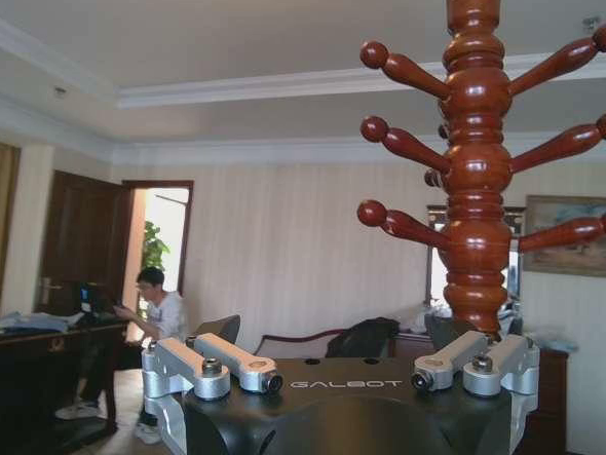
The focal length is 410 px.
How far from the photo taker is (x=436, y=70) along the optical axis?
248.6 centimetres

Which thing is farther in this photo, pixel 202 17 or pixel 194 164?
pixel 194 164

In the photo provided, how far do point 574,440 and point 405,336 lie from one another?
1492 mm

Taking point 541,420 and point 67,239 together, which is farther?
point 67,239

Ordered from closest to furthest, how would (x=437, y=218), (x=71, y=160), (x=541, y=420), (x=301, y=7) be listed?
(x=301, y=7)
(x=541, y=420)
(x=437, y=218)
(x=71, y=160)

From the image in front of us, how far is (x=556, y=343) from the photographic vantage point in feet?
8.65

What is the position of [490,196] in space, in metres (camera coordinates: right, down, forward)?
(0.217, -0.036, 0.462)

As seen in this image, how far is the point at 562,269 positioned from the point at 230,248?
2.91 metres

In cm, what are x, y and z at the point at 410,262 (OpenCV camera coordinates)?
(92.7, 30.2, 347.6)

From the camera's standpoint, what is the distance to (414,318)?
3020mm

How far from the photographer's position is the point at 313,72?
2.78 m

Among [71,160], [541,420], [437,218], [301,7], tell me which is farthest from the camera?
[71,160]

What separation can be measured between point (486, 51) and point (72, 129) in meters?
4.62

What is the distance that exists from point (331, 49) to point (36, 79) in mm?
2209

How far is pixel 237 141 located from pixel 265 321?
182.4 centimetres

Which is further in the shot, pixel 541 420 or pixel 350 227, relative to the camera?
pixel 350 227

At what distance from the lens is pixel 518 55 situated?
2.33 meters

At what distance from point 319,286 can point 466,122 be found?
10.871 feet

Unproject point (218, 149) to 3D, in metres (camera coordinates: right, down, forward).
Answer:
(-0.883, -0.814, 4.248)

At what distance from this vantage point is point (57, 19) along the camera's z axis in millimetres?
2361

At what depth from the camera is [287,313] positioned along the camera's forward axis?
3.79m

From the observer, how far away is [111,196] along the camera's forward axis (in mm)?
4476

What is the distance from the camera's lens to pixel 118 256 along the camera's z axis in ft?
14.81
